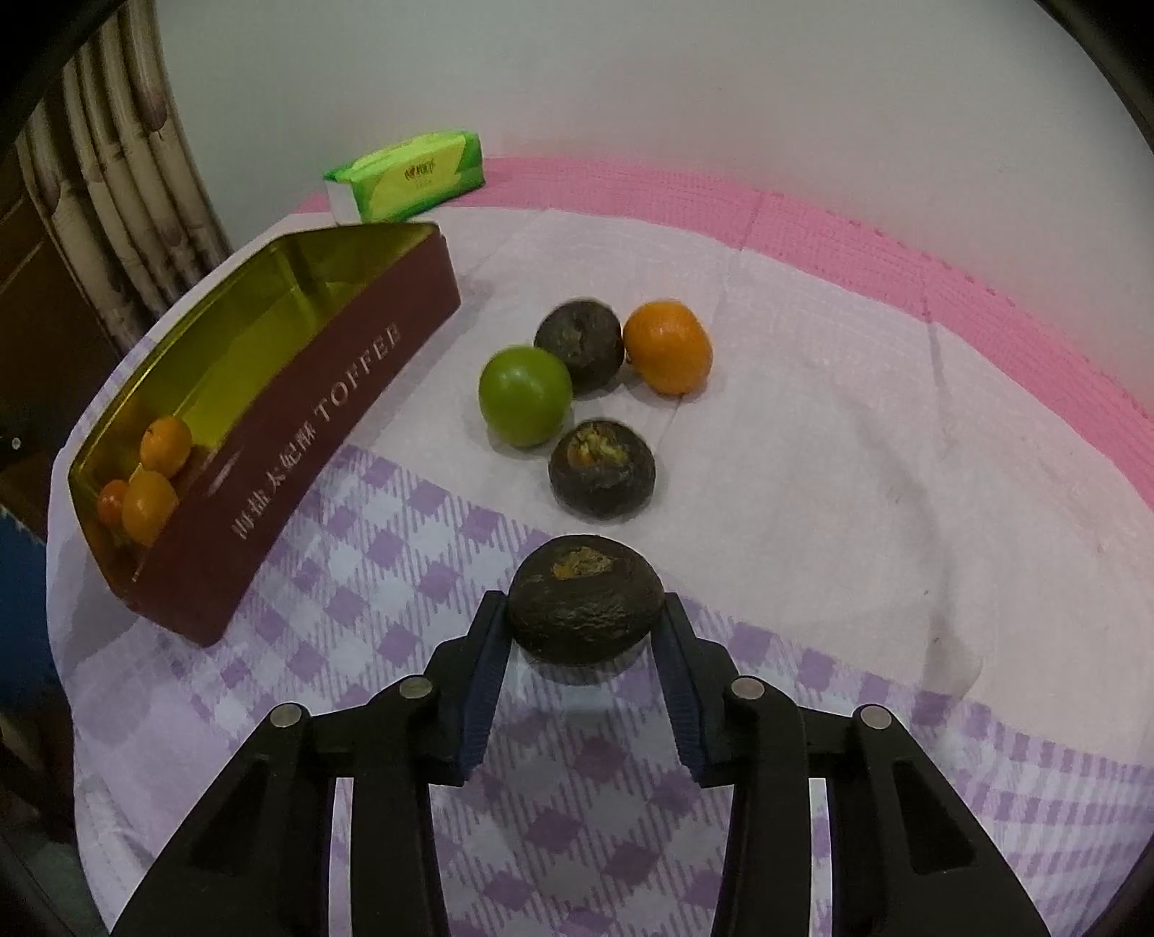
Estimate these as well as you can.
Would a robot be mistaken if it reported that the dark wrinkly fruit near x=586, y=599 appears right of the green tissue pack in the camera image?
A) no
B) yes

A

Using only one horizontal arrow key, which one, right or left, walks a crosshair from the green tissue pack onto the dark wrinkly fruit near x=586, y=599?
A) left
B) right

B

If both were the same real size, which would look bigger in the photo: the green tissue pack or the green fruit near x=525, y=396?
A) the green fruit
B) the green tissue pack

A

